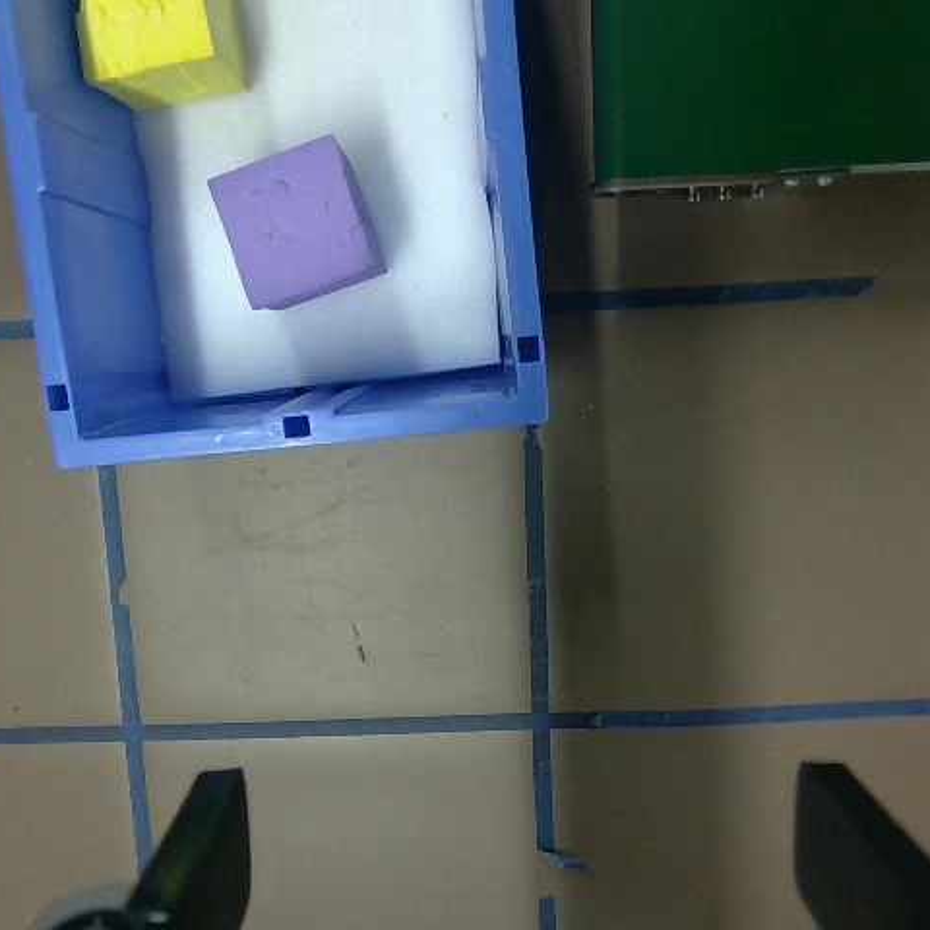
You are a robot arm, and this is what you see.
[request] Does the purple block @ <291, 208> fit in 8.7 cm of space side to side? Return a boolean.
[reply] True
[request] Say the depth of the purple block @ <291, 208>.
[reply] About 40.4 cm.
